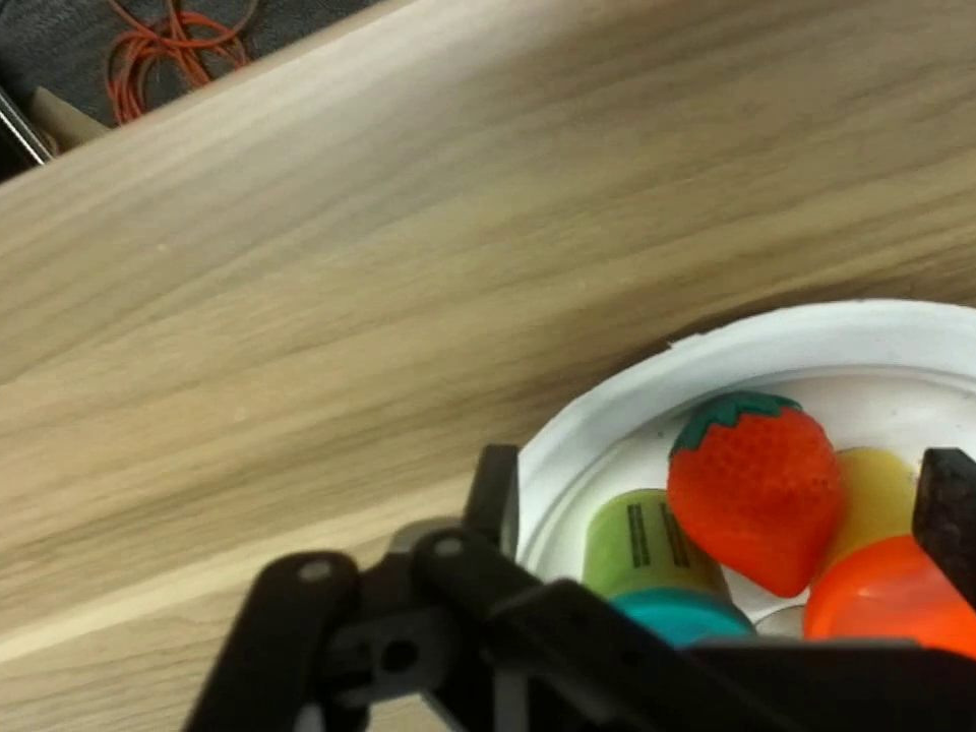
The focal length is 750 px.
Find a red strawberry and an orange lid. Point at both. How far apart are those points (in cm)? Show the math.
Red strawberry: at (754, 486), depth ≈ 17.4 cm
Orange lid: at (886, 596), depth ≈ 16.1 cm
Gap in the image plane ≈ 3.3 cm
Depth gap = 17.4 - 16.1 = 1.3 cm
Distance = √(gap in the image plane² + depth gap²) = √(3.3² + 1.3²) = 3.5 cm
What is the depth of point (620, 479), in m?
0.21
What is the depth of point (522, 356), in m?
0.20
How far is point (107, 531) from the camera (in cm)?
23.1
